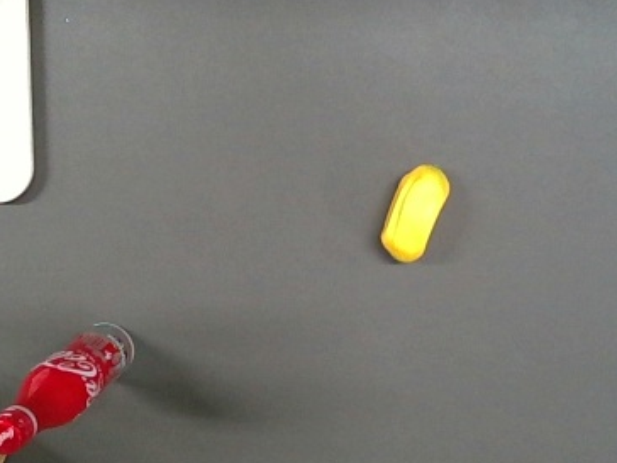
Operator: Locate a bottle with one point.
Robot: (60, 392)
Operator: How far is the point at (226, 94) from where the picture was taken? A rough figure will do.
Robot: About 23 in
